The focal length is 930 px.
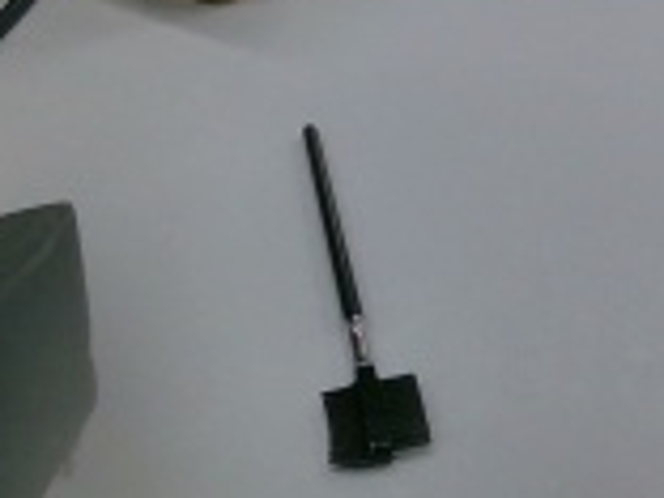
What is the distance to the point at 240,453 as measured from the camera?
23.8 centimetres

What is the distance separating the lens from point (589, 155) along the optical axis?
0.33 meters

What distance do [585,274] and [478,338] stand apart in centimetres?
4.4

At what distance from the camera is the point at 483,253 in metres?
0.29

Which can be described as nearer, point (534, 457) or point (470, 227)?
point (534, 457)

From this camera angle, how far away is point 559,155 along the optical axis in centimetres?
33.5

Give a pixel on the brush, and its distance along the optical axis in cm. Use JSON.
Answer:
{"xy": [338, 249], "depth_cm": 29.2}

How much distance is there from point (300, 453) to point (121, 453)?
0.04 meters

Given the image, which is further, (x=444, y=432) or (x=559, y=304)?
(x=559, y=304)

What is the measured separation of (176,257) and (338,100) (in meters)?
0.11

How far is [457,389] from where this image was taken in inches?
9.75

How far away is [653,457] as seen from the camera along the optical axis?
0.22 m

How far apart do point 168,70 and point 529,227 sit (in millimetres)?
187

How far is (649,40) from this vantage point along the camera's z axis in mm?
407

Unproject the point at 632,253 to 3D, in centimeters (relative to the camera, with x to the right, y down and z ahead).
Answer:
(9.6, 0.2, 28.6)

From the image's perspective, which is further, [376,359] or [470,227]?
[470,227]

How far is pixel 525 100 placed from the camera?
370 mm

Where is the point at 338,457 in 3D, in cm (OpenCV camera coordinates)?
(0.3, 5.0, 23.0)
